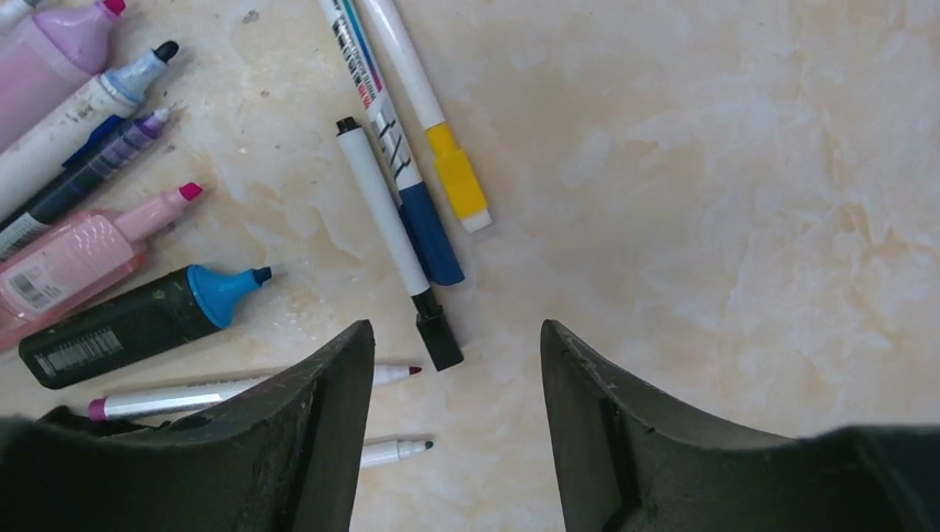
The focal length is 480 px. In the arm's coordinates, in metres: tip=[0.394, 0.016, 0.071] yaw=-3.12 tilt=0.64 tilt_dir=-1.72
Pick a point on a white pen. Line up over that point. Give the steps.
White pen: at (191, 398)
Spot straight below the gripper: (444, 287)
Gap right in the image ~ -0.104 m
Gap up in the image ~ -0.041 m
Image right, in the arm's axes = (cos(yaw), sin(yaw)) = (cos(-3.12), sin(-3.12)) = (-1.000, -0.022)
Image up, in the arm's axes = (-sin(yaw), cos(yaw)) = (0.022, -1.000)
Move = gap right * image right + gap up * image up = -0.104 * (-1.000, -0.022) + (-0.041) * (0.022, -1.000) = (0.103, 0.043) m
New position = tip + move = (0.394, 0.016) + (0.103, 0.043) = (0.497, 0.059) m
Distance to move = sqrt(0.103**2 + 0.043**2) = 0.112 m
Lined up already (within 0.02 m)? 0.112 >= 0.02, so no
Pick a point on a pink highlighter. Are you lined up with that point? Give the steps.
Pink highlighter: at (87, 255)
Spot straight below the gripper: (444, 287)
Gap right in the image ~ -0.131 m
Gap up in the image ~ 0.019 m
Image right, in the arm's axes = (cos(yaw), sin(yaw)) = (cos(-3.12), sin(-3.12)) = (-1.000, -0.022)
Image up, in the arm's axes = (-sin(yaw), cos(yaw)) = (0.022, -1.000)
Move = gap right * image right + gap up * image up = -0.131 * (-1.000, -0.022) + 0.019 * (0.022, -1.000) = (0.131, -0.016) m
New position = tip + move = (0.394, 0.016) + (0.131, -0.016) = (0.525, 0.000) m
Distance to move = sqrt(0.131**2 + (-0.016)**2) = 0.132 m
Lined up (within 0.02 m)? 0.132 >= 0.02, so no
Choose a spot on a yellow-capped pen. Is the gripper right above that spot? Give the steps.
Yellow-capped pen: at (451, 163)
Spot straight below the gripper: (444, 287)
Gap right in the image ~ 0.002 m
Gap up in the image ~ 0.051 m
Image right, in the arm's axes = (cos(yaw), sin(yaw)) = (cos(-3.12), sin(-3.12)) = (-1.000, -0.022)
Image up, in the arm's axes = (-sin(yaw), cos(yaw)) = (0.022, -1.000)
Move = gap right * image right + gap up * image up = 0.002 * (-1.000, -0.022) + 0.051 * (0.022, -1.000) = (-0.001, -0.051) m
New position = tip + move = (0.394, 0.016) + (-0.001, -0.051) = (0.393, -0.035) m
Distance to move = sqrt((-0.001)**2 + (-0.051)**2) = 0.051 m
Lined up (within 0.02 m)? 0.051 >= 0.02, so no
